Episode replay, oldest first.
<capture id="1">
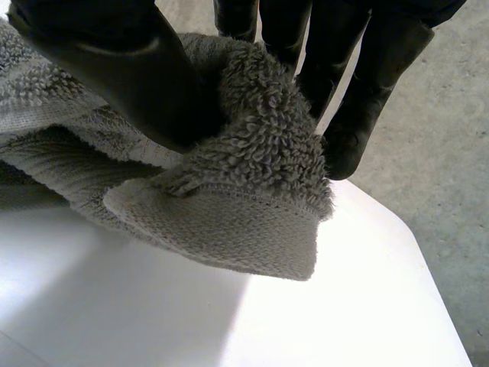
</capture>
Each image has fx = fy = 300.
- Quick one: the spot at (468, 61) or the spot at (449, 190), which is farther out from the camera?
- The spot at (449, 190)
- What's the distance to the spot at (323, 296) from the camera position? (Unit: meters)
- Around 0.297 meters
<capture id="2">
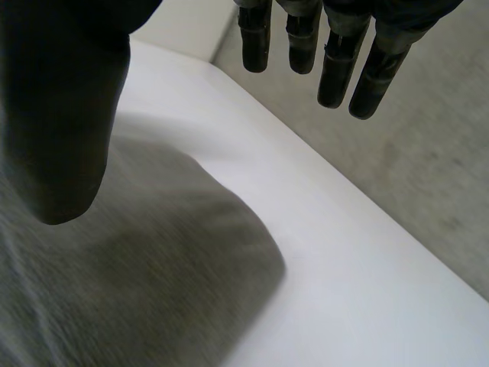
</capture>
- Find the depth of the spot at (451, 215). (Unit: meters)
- Around 0.589 meters
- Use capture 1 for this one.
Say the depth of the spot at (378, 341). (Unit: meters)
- Around 0.286 meters
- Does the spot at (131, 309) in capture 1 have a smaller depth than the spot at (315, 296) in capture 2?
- Yes
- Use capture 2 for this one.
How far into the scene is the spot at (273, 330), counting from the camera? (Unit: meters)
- Around 0.272 meters
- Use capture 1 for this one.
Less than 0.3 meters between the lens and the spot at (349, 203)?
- No
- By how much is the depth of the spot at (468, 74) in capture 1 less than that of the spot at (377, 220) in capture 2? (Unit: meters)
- 0.104 meters
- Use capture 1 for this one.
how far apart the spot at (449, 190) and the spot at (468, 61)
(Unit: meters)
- Around 0.232 meters
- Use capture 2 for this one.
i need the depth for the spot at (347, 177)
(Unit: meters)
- Around 0.715 meters
